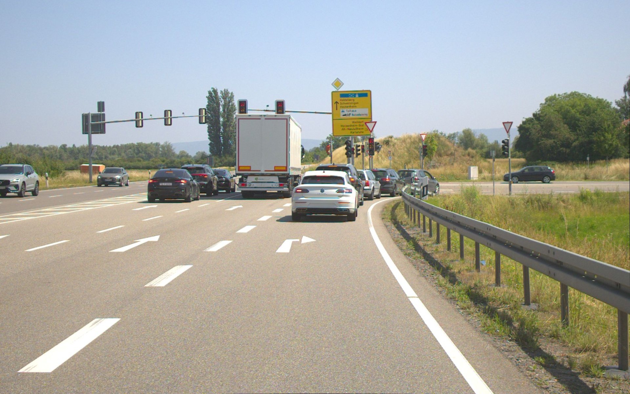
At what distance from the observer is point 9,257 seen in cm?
1878

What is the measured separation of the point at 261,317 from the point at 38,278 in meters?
5.13

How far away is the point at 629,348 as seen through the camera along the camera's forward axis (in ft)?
31.2

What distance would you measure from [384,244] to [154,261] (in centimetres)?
559

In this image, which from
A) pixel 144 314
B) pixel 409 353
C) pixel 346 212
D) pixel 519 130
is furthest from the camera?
pixel 519 130

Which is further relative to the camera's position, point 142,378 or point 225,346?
point 225,346

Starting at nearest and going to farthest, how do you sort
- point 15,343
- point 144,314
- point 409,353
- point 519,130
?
point 409,353, point 15,343, point 144,314, point 519,130

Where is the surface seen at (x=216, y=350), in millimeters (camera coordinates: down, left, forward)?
(1300, 802, 9345)

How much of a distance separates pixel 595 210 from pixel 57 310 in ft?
185

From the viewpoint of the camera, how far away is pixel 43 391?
7.69 m

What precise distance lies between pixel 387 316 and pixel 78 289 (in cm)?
439

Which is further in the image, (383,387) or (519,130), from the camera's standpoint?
(519,130)

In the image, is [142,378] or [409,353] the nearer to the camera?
[142,378]

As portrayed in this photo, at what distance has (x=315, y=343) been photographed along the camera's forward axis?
9762 millimetres

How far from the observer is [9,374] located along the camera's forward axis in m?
8.34

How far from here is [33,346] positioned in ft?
31.6

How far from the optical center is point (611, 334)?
33.7 ft

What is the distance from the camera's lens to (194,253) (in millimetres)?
19672

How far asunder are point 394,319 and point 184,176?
1465 inches

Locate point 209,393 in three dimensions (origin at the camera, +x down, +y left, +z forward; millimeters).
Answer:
(1367, 712, 7709)

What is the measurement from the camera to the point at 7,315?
1157 centimetres

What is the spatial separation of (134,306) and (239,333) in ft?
7.48

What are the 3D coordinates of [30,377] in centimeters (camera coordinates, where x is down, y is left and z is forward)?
(133, 205, 817)
